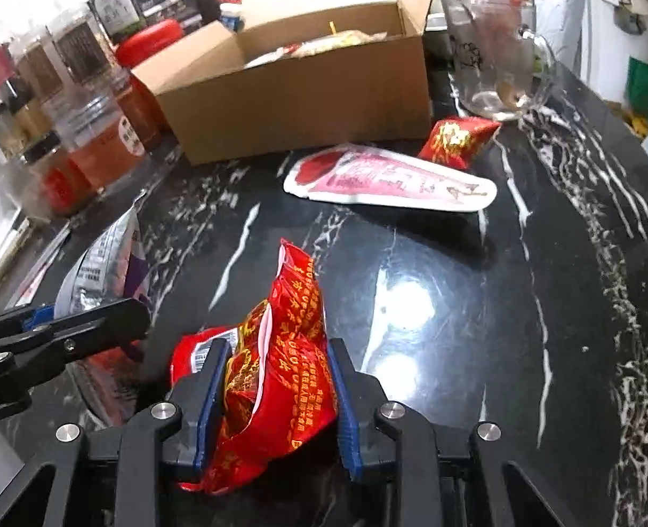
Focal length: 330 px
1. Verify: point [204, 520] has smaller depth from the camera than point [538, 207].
yes
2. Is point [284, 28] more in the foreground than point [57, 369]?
no
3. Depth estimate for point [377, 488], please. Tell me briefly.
Looking through the camera, point [377, 488] is about 11 cm away.
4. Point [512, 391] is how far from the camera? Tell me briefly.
The estimated depth of point [512, 391] from the camera is 12 cm.
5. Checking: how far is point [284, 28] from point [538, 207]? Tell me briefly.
From point [284, 28] to point [538, 207] it is 40 cm.
